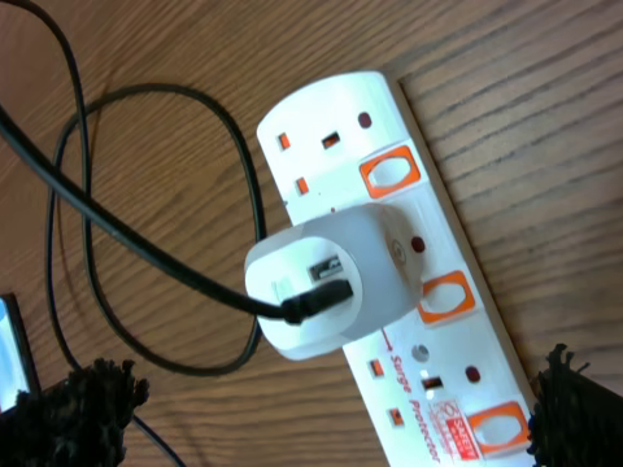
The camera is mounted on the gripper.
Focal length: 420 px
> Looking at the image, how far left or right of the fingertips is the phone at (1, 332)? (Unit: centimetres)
31.9 centimetres to the left
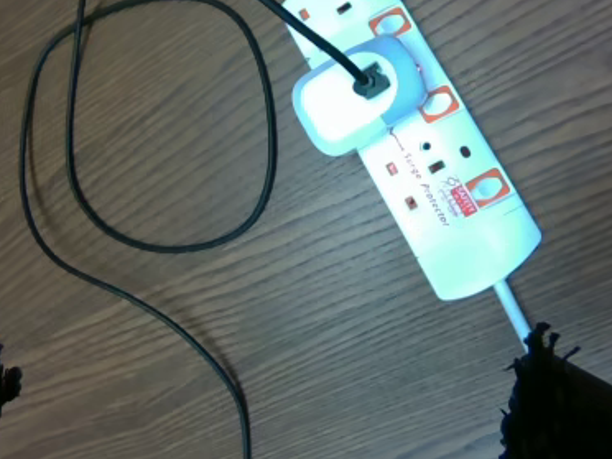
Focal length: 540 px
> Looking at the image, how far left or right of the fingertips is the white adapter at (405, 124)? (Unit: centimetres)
8.2 centimetres to the right
